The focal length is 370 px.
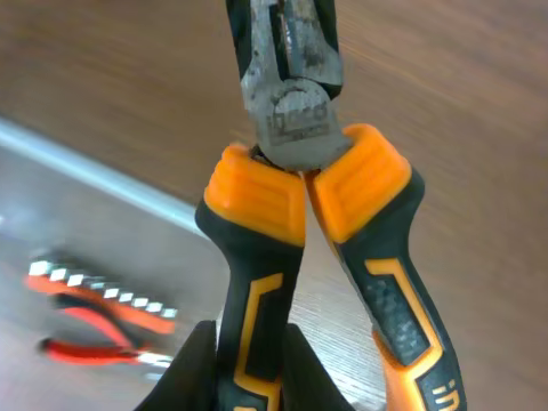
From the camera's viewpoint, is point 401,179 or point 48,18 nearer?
point 401,179

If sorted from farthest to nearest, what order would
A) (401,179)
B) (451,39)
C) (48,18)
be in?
(451,39), (48,18), (401,179)

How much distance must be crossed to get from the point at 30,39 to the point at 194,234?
195mm

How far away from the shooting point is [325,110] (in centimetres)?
7.3

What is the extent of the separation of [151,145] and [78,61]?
84 mm

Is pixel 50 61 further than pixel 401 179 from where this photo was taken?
Yes

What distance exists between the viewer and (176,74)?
0.920ft

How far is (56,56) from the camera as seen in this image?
268mm

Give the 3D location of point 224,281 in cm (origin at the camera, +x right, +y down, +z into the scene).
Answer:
(-4.2, 6.4, 30.9)

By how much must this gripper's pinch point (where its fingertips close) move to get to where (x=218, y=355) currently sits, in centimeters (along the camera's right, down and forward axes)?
(-0.4, -0.3, -1.9)

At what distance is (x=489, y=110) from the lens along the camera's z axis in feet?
1.019

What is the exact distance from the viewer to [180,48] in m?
0.278

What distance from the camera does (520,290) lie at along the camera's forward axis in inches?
13.30

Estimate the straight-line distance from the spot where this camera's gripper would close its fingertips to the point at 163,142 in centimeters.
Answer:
22.5

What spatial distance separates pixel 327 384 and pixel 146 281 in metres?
0.267

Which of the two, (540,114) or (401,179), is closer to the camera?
(401,179)

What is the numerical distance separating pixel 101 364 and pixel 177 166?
180mm

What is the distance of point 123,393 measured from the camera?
0.315m

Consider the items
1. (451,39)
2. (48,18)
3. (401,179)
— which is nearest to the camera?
(401,179)

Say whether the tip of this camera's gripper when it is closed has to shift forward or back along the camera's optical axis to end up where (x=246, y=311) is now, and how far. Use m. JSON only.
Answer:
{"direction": "back", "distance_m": 0.023}

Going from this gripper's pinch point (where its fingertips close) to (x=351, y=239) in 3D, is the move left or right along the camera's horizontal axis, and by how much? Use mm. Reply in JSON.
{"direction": "right", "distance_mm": 22}

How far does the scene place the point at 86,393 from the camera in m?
0.312

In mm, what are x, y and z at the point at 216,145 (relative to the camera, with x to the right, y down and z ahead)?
(-46, -48, 292)

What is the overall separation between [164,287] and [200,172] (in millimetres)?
100

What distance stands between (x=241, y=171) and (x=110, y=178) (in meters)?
0.249

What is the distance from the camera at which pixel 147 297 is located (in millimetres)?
304

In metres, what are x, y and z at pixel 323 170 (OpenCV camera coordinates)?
(0.010, -0.007, 0.074)
